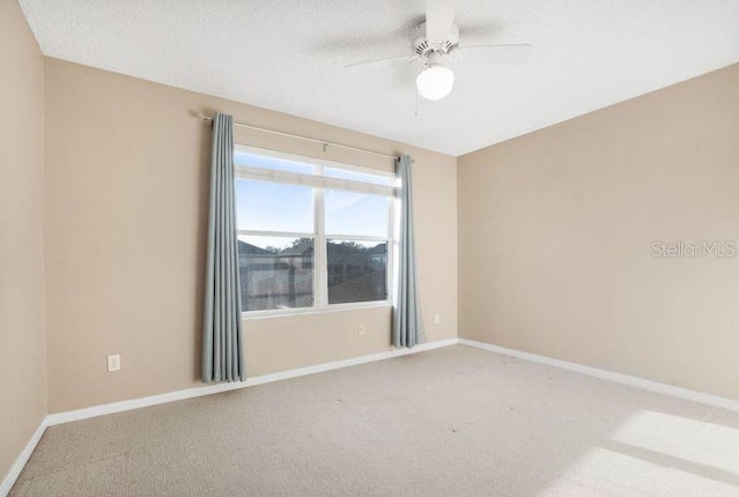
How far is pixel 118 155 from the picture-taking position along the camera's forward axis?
2684 millimetres

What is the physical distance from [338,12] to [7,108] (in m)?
1.81

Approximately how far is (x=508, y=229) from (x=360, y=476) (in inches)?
128

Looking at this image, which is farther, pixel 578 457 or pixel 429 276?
pixel 429 276

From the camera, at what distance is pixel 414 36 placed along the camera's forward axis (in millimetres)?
2237

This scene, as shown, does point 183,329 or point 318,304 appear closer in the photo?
point 183,329

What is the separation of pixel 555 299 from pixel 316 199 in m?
2.72

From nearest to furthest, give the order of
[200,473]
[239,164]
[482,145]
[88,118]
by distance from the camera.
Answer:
1. [200,473]
2. [88,118]
3. [239,164]
4. [482,145]

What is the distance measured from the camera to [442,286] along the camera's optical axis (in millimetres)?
4653

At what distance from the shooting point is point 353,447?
7.01 feet

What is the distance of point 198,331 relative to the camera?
296 cm

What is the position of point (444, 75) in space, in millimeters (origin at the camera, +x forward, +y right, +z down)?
(2077, 437, -1004)

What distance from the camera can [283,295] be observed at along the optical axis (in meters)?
3.46

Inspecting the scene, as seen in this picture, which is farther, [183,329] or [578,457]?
[183,329]

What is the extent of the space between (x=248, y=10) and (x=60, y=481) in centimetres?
271

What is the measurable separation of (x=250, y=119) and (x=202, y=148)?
1.70 feet

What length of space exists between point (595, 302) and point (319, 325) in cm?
269

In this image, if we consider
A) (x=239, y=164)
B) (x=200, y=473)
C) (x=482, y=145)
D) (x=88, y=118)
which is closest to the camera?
(x=200, y=473)

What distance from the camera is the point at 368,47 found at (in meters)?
2.43

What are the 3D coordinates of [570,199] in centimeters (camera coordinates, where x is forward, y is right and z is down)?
(364, 205, -50)

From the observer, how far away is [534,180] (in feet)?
13.0

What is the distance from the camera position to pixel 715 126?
8.93ft

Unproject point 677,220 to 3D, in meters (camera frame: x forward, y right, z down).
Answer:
(2.91, 2.51, -0.23)
